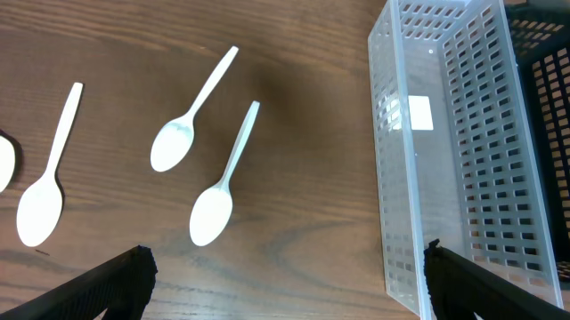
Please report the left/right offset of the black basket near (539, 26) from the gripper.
30.6 centimetres right
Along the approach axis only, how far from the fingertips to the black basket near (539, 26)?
31.5 centimetres
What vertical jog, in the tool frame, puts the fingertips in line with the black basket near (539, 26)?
6.6 centimetres up
